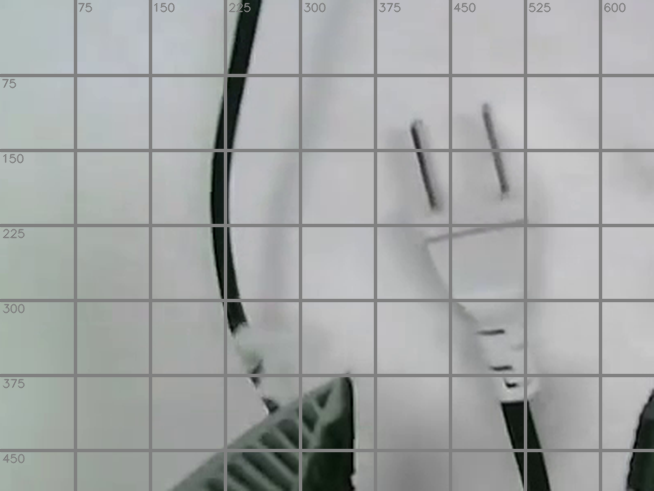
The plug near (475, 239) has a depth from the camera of 5 inches.
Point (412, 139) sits 5 inches from the camera.
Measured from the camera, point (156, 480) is 7 inches away.
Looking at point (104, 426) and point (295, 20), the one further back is point (104, 426).
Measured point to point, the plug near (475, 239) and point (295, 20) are 2 inches apart.
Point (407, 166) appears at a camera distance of 5 inches.
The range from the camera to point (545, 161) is 5 inches.
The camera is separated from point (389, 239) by 6 inches.
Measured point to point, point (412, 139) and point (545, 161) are 1 inch apart.
